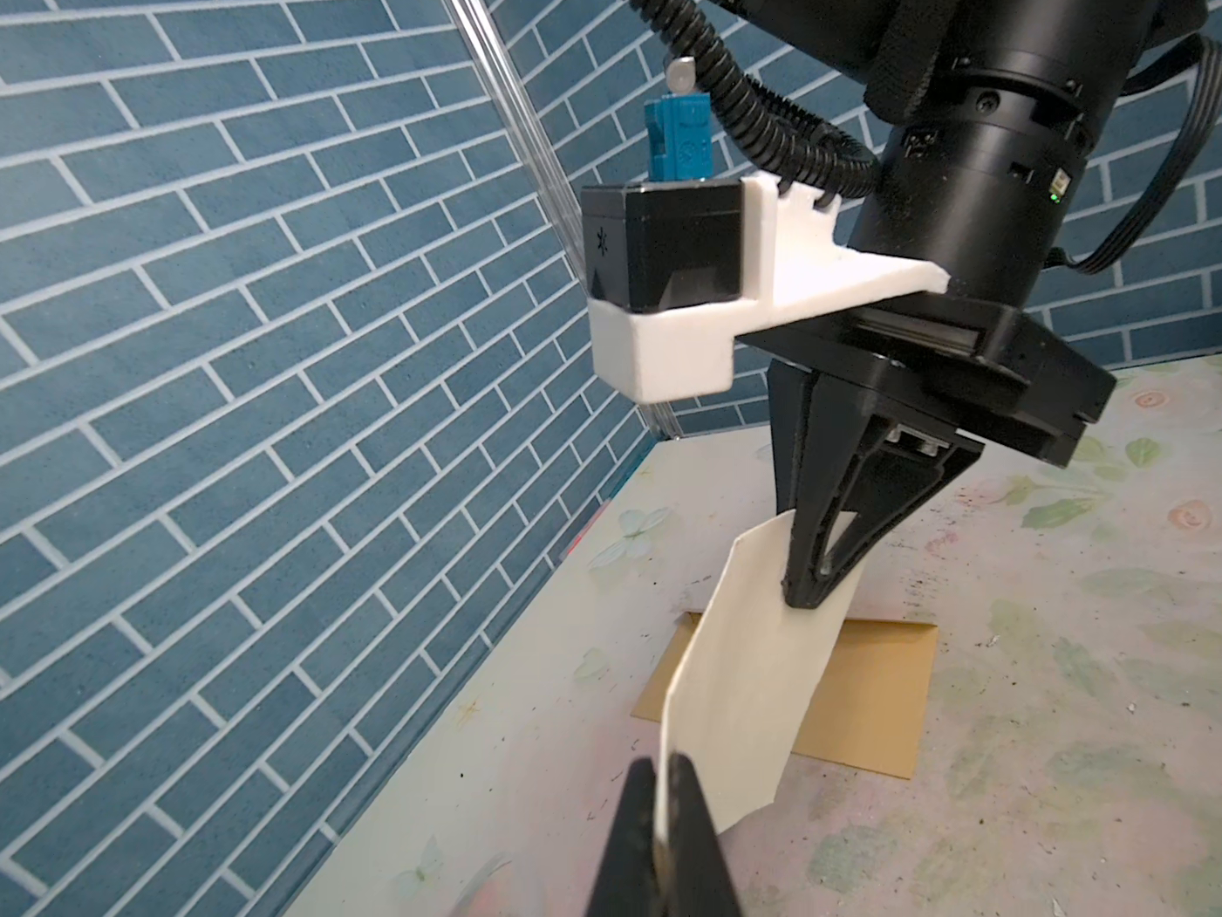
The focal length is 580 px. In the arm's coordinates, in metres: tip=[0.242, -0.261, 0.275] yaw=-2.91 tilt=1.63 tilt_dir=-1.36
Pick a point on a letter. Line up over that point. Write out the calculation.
Letter: at (747, 687)
Spot straight below the gripper: below the image
Offset right in the image ≈ 0.004 m
Offset up in the image ≈ 0.077 m
Image right, in the arm's axes = (cos(yaw), sin(yaw)) = (cos(-2.91), sin(-2.91)) = (-0.973, -0.230)
Image up, in the arm's axes = (-sin(yaw), cos(yaw)) = (0.230, -0.973)
Move = offset right * image right + offset up * image up = 0.004 * (-0.973, -0.230) + 0.077 * (0.230, -0.973) = (0.014, -0.076) m
Goal = tip + move = (0.242, -0.261) + (0.014, -0.076) = (0.256, -0.337) m
Length of the move = sqrt(0.014^2 + (-0.076)^2) = 0.077 m
Lined up to begin with (within 0.02 m)? 0.077 >= 0.02, so no
